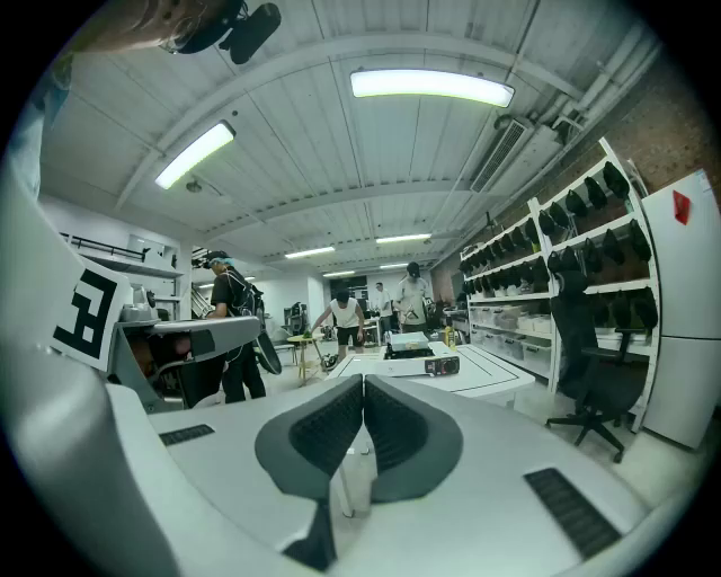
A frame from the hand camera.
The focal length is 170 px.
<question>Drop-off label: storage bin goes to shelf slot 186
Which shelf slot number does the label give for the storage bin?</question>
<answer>The label gives shelf slot 186 for the storage bin.</answer>
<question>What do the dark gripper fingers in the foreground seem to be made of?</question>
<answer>They seem to be made of flexible rubber or soft plastic.</answer>
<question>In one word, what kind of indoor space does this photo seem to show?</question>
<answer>Workshop</answer>
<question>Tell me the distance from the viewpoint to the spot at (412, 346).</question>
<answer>Its depth is about 0.74 m.</answer>
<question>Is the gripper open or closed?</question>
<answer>Closed, or nearly so</answer>
